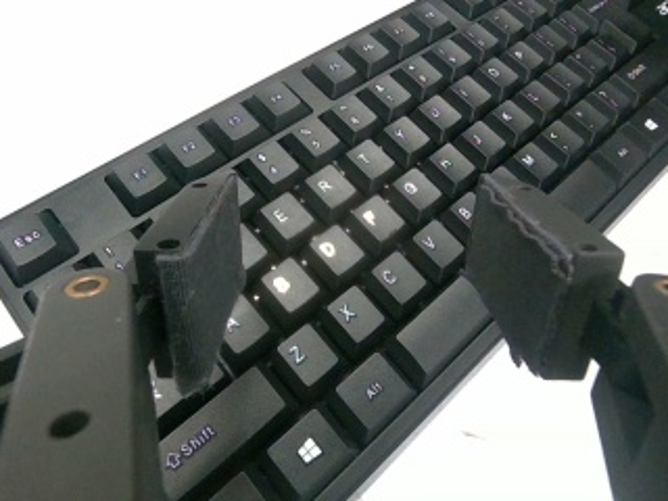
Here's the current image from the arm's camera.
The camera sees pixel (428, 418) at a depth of 14 cm.
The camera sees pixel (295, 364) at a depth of 13 cm.
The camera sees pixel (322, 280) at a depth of 14 cm.
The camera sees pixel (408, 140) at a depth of 17 cm.
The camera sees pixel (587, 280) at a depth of 8 cm.
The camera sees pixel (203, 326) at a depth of 8 cm.
